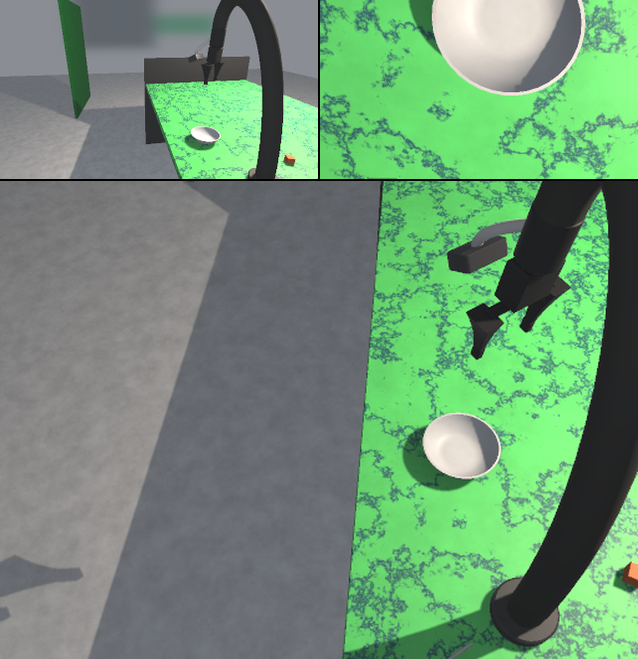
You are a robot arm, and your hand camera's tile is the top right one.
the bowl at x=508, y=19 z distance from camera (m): 0.330
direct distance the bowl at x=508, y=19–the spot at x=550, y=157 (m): 0.154
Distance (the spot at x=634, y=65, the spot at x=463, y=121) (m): 0.176
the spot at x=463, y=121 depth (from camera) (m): 0.385
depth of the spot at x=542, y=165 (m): 0.393
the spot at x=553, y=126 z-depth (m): 0.371
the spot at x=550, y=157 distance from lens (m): 0.387
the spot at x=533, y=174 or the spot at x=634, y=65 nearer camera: spot at x=634, y=65
